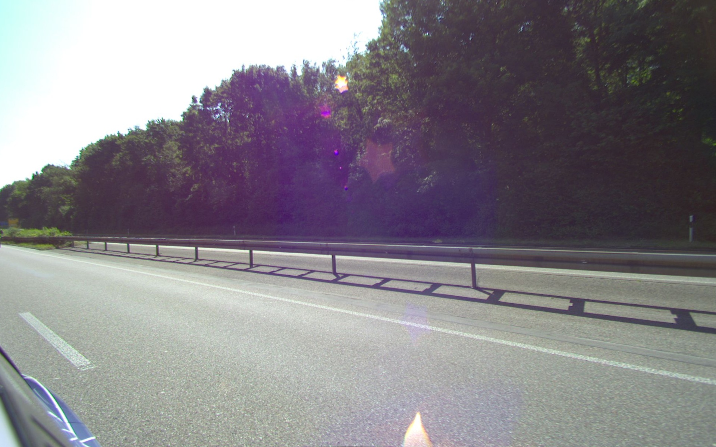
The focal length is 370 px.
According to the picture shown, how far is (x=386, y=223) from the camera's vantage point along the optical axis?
27.5 m

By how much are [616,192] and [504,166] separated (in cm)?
565

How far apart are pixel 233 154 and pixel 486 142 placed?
29286mm

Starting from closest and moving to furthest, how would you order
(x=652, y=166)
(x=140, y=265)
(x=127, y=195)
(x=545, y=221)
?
(x=140, y=265) → (x=652, y=166) → (x=545, y=221) → (x=127, y=195)

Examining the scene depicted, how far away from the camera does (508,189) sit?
2231 centimetres

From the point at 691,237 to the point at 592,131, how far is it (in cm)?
623

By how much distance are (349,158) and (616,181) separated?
1982 cm

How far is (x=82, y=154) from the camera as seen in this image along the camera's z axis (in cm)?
7228

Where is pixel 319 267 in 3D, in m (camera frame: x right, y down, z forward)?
(-1.01, 1.34, 11.35)

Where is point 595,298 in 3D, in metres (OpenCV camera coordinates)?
(4.18, 1.27, 6.39)

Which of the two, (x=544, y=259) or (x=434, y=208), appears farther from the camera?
(x=434, y=208)

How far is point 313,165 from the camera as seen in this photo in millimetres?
33344

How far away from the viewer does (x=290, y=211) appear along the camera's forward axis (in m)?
35.9

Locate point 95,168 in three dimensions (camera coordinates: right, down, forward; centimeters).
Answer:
(-4801, -980, 6944)

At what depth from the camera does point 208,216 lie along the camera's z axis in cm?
4681

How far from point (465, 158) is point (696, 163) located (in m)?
11.8

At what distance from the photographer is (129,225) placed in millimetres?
63458

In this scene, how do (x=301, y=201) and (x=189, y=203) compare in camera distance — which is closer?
(x=301, y=201)

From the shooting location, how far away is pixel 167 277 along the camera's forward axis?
11157mm

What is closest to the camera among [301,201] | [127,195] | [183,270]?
[183,270]

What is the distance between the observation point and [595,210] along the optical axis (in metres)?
19.4

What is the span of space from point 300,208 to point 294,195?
1.82m

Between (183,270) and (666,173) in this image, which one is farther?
(666,173)
